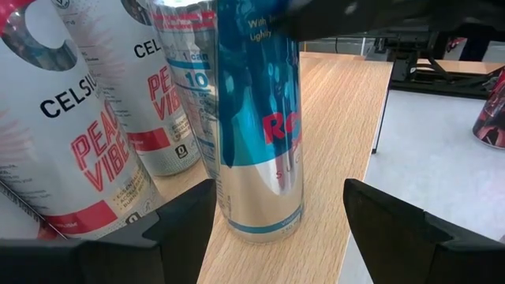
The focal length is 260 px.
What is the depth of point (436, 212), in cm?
30.8
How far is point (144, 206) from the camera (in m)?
0.157
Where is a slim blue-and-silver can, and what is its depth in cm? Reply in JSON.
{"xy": [235, 67], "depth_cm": 8.5}
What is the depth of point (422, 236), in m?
0.062
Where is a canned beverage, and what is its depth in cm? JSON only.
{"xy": [72, 169], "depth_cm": 11.5}
